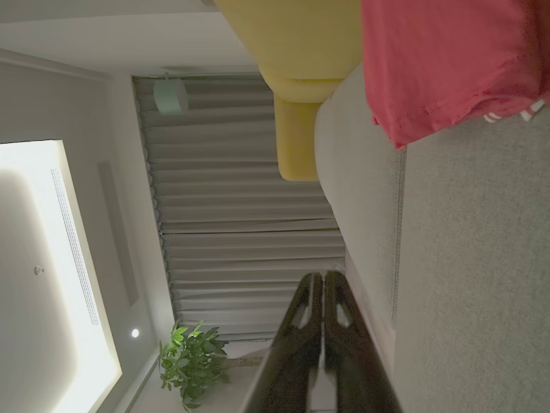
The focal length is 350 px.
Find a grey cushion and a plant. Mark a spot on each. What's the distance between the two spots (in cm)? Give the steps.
Grey cushion: pixel (365, 174), depth ≈ 68.3 cm
Plant: pixel (193, 354), depth ≈ 341.8 cm
Offset in the image plane ≈ 172.5 cm
Depth offset = 341.8 - 68.3 = 273.5 cm
Straight-line distance = sqrt(offset in the image plane^2 + depth offset^2) = sqrt(172.5^2 + 273.5^2) = 323.4 cm
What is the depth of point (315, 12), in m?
0.58
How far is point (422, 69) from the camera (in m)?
0.19
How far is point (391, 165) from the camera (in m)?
0.57
